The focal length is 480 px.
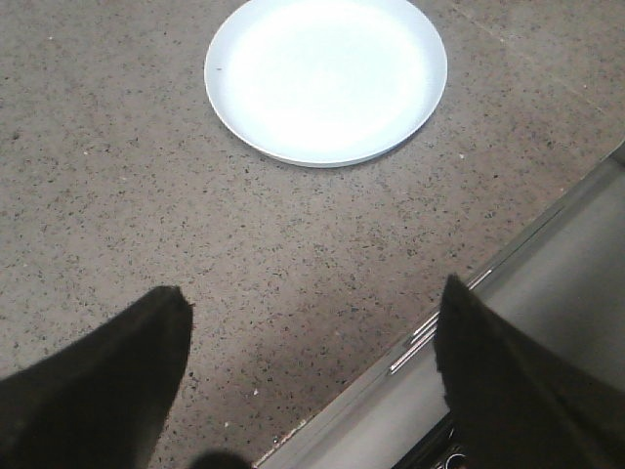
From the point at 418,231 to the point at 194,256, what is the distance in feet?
0.493

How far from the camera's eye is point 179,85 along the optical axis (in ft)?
1.266

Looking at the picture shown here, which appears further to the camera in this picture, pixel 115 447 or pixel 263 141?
pixel 263 141

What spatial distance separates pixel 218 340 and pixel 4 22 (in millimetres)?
354

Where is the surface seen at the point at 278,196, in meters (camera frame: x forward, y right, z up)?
(0.336, -0.024, 0.011)

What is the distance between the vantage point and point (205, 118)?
0.369 m

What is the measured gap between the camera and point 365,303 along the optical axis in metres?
0.300

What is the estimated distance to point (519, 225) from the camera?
1.051 ft

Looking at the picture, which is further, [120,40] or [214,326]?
[120,40]

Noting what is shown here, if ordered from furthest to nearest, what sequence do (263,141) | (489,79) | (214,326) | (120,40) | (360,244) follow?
(120,40) → (489,79) → (263,141) → (360,244) → (214,326)

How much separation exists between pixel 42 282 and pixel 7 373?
57 mm

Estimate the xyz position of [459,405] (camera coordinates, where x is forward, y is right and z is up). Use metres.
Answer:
(0.101, 0.031, -0.041)

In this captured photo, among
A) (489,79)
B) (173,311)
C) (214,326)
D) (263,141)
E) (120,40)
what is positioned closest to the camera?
(173,311)

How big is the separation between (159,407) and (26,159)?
1.072ft

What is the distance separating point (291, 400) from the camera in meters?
0.277

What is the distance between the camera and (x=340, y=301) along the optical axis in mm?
301

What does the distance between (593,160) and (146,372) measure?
1.129ft

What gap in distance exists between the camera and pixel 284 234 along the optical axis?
32.3 centimetres

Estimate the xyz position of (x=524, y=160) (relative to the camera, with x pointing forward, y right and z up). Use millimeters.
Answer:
(342, 150, 37)

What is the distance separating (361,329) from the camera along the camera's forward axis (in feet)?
0.961

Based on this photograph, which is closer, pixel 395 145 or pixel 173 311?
pixel 173 311

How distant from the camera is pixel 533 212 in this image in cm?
32.4

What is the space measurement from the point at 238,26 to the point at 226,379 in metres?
0.273
